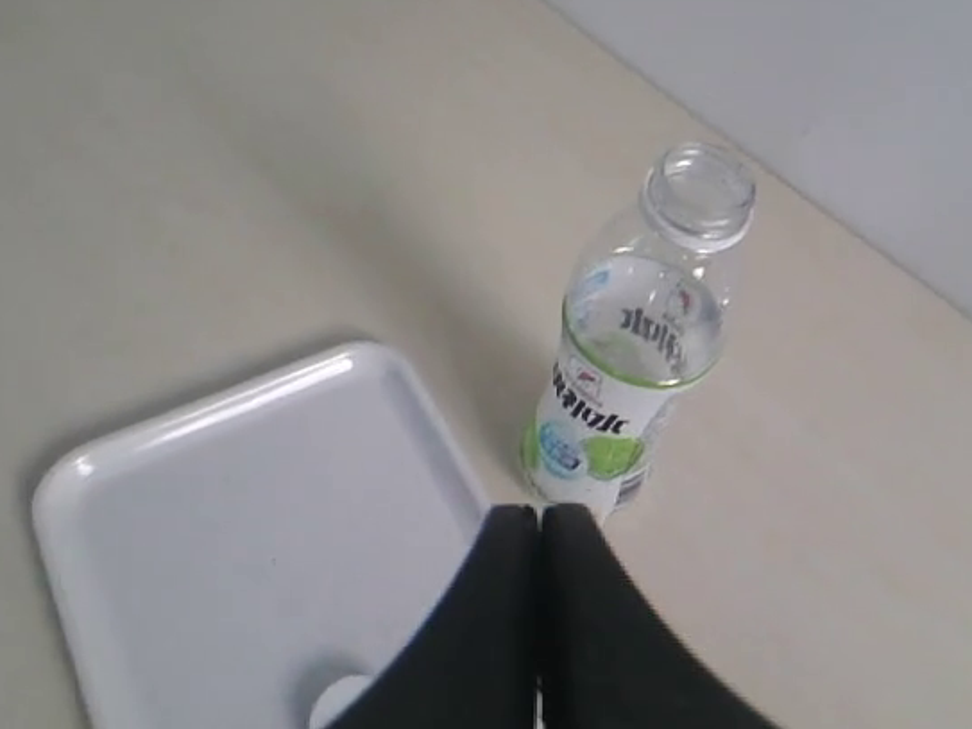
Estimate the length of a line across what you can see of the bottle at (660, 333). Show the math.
Real size ≈ 6.7 cm
Edge pixels: (562, 304), (720, 351)
Apparent size = √((720 − 562)² + (351 − 304)²) = 165 px
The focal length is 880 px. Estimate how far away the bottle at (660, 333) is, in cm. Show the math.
Depth = focal length × real size ÷ apparent size = 880 × 6.7 ÷ 165 = 35.7 cm
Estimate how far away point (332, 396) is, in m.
0.505
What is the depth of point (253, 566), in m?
0.442
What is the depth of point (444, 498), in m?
0.476
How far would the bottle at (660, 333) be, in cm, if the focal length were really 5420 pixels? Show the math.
Depth = focal length × real size ÷ apparent size = 5420 × 6.7 ÷ 165 = 220.1 cm
